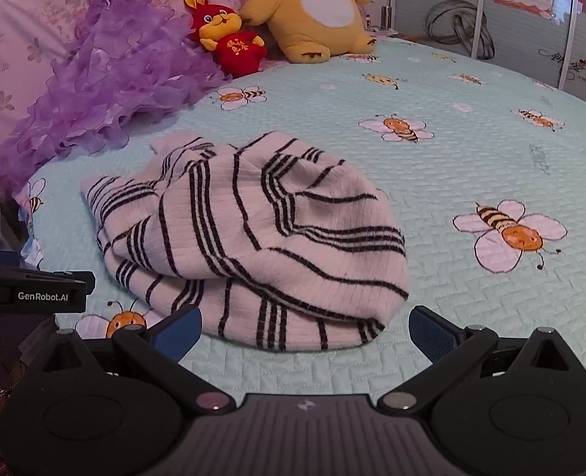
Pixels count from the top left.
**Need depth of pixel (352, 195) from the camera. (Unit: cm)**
~32.7 centimeters.

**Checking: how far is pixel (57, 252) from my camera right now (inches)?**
~14.8 inches.

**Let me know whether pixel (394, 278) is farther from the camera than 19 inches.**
No.

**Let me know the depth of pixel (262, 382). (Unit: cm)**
~24.9 centimeters.

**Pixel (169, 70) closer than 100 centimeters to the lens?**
Yes.

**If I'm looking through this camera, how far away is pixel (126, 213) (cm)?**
~33.1 centimeters.

